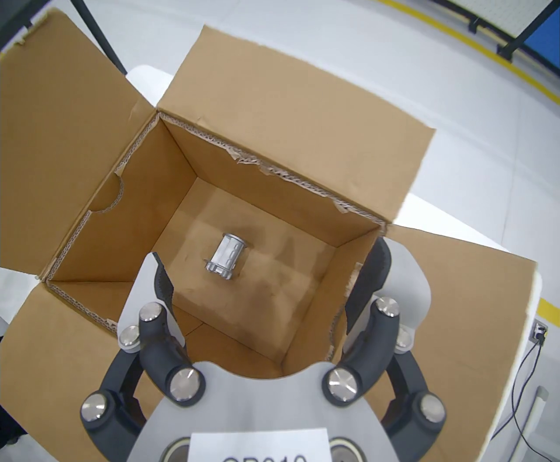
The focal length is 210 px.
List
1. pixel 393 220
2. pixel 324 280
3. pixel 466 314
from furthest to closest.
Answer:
1. pixel 324 280
2. pixel 393 220
3. pixel 466 314

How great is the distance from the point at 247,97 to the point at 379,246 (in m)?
0.224

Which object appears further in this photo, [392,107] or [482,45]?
[482,45]

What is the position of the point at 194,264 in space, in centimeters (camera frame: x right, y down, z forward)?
(-13.8, 6.2, 35.7)

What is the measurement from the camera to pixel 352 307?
3.72 inches

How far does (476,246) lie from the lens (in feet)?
0.569

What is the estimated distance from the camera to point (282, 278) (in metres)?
0.357

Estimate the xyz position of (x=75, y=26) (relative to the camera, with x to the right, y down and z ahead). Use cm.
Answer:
(-18.0, -18.3, 16.3)

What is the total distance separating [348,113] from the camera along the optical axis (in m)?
0.231

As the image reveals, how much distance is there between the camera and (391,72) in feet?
4.073

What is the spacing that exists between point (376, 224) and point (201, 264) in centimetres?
27.6

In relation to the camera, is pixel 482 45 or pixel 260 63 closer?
pixel 260 63

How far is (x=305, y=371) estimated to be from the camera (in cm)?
6.0

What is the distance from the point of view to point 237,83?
0.775 ft

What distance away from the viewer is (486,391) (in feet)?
0.446

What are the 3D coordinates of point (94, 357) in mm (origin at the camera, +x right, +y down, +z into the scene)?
(-165, 117, 183)

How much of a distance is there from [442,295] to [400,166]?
136mm

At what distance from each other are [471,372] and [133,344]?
21.8cm

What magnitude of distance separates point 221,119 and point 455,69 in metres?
1.880

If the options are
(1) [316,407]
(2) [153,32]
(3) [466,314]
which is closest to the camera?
(1) [316,407]

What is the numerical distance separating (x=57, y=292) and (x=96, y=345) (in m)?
0.077

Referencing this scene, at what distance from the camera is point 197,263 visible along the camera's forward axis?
0.357m

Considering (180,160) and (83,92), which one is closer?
(83,92)
